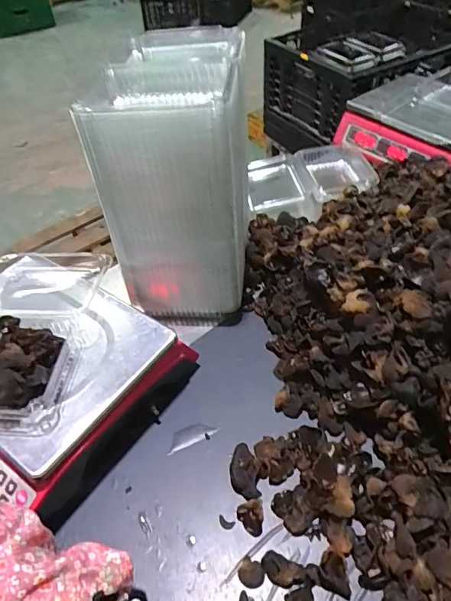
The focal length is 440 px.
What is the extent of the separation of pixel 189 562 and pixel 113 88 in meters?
0.62

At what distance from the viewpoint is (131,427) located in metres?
0.55

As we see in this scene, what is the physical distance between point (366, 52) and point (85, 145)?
1.14 metres

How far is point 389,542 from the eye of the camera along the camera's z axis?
17.69 inches

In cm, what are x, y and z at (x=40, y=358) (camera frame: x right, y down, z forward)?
(-20.7, 6.6, 49.1)

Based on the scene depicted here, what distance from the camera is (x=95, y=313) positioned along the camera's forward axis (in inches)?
23.01

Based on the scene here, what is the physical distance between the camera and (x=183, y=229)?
0.56m

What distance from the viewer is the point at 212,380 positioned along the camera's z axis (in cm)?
63.0

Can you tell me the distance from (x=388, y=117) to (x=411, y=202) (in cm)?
34.2

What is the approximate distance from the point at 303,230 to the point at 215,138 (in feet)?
0.90

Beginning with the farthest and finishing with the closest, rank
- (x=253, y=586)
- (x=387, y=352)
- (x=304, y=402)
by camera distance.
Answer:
1. (x=304, y=402)
2. (x=387, y=352)
3. (x=253, y=586)

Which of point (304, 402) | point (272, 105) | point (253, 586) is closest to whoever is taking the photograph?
point (253, 586)

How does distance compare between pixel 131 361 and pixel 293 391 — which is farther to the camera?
pixel 293 391

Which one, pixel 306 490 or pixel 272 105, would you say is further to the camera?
pixel 272 105

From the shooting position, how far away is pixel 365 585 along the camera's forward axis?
0.44 m

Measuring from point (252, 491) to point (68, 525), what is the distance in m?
0.21

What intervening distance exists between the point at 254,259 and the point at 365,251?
0.20 meters

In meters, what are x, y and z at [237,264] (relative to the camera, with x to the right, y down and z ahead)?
(0.016, -0.050, 0.608)

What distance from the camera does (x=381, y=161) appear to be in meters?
0.90

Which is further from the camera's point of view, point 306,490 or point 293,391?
point 293,391

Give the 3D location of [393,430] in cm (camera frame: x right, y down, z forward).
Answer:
(19.4, 15.0, 50.6)

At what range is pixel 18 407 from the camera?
45.7cm

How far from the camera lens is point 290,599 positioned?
1.416ft
